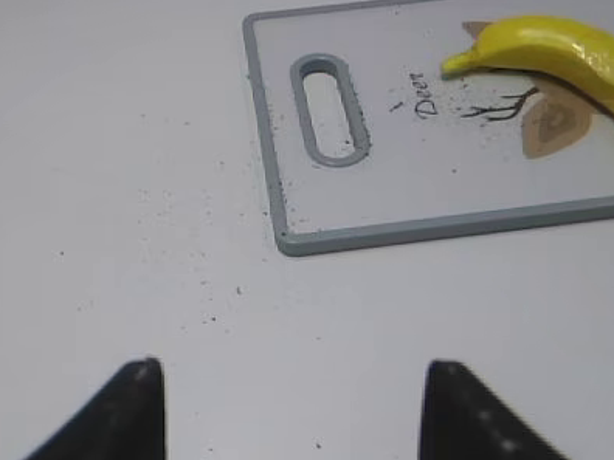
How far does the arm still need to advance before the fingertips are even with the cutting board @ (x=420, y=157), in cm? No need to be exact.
Around 35 centimeters to go.

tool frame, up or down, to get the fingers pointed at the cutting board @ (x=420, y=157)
You'd move down.

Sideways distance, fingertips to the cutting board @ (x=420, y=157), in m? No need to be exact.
0.08 meters to the right, roughly.

